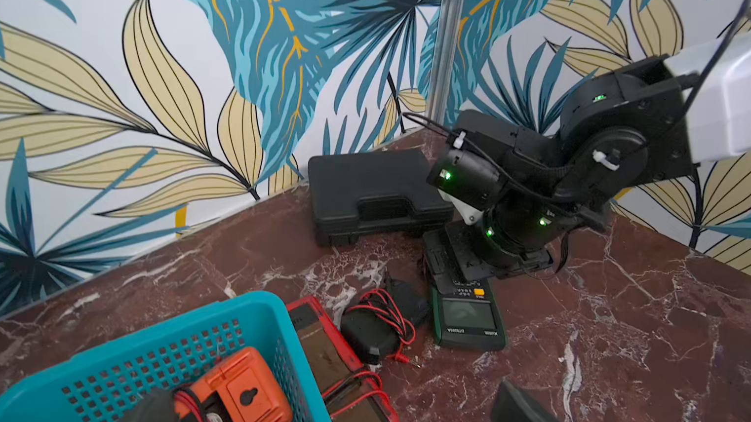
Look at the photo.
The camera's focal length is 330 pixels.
the teal basket at pixel x=46, y=418 ahead of fingertips along the tool axis (m):
0.13
left-right and up-down from the tool axis to the teal basket at pixel x=46, y=418 (m; count right and down as positive):
[-0.26, 0.21]
